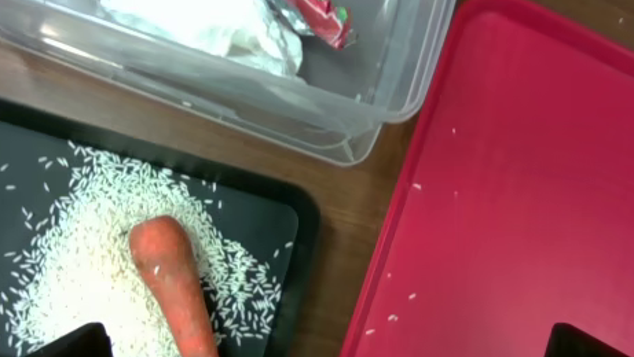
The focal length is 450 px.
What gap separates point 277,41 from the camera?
320 millimetres

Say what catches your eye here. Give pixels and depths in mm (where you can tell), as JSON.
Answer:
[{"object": "clear tub", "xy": [359, 120]}, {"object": "crumpled napkin", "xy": [201, 10], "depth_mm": 305}, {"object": "orange carrot", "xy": [183, 312], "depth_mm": 290}]

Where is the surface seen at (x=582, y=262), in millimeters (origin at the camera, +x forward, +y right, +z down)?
(373, 229, 73)

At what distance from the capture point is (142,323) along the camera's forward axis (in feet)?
1.016

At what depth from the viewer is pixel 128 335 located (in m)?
0.307

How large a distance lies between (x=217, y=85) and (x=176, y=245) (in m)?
0.113

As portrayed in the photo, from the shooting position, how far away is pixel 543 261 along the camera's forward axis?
1.206 feet

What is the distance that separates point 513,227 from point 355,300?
148mm

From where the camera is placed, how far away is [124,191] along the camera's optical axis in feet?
1.059

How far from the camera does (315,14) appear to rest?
335 millimetres

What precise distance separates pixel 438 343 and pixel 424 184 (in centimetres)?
12.6

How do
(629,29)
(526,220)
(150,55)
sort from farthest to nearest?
(629,29) → (526,220) → (150,55)

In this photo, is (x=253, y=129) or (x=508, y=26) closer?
(x=253, y=129)

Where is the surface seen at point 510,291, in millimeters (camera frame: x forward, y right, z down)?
(359, 160, 94)

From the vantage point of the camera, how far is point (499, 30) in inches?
15.52

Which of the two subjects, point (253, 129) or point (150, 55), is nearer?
point (150, 55)

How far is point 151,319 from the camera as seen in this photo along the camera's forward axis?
0.311 meters

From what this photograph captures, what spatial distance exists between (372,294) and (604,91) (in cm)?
28.8
